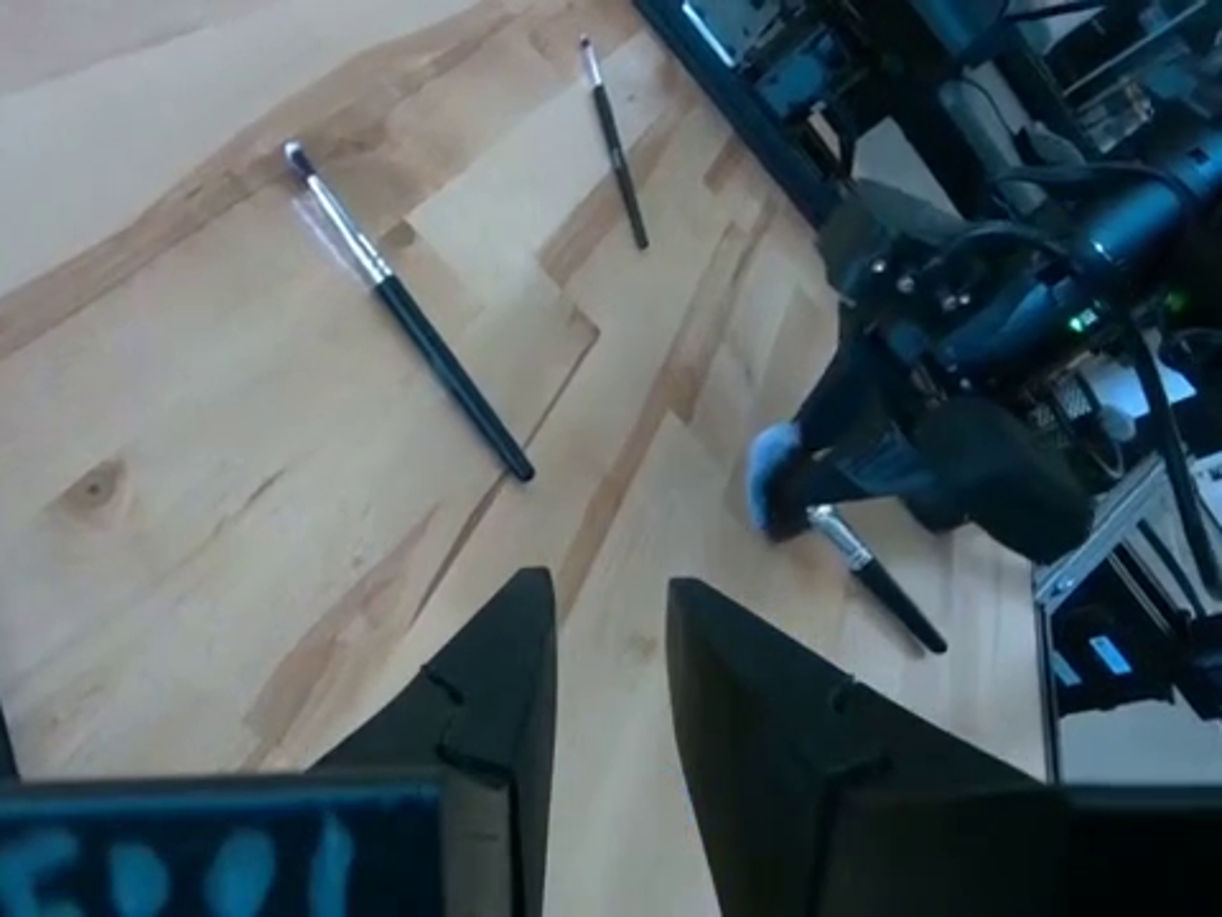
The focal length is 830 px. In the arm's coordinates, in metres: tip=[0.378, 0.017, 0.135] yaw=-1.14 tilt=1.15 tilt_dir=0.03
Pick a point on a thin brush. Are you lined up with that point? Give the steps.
Thin brush: at (413, 319)
Spot straight below the gripper: (228, 800)
Error right in the image ≈ 0.020 m
Error up in the image ≈ 0.155 m
Image right, in the arm's axes = (cos(yaw), sin(yaw)) = (cos(-1.14), sin(-1.14)) = (0.418, -0.909)
Image up, in the arm's axes = (-sin(yaw), cos(yaw)) = (0.909, 0.418)
Move = error right × image right + error up × image up = 0.020 × (0.418, -0.909) + 0.155 × (0.909, 0.418) = (0.149, 0.047) m
Target = tip + move = (0.378, 0.017) + (0.149, 0.047) = (0.527, 0.064) m
Length of the move = √(0.149² + 0.047²) = 0.156 m
Lined up (within 0.02 m)? 0.156 ≥ 0.02, so no
